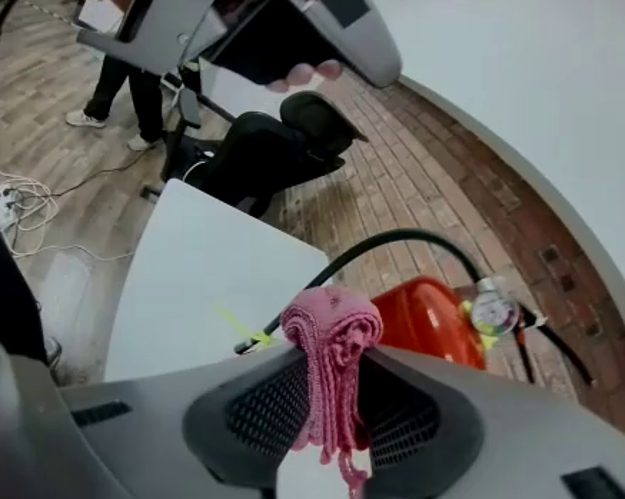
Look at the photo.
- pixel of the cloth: 331,366
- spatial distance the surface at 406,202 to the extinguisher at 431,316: 626 mm
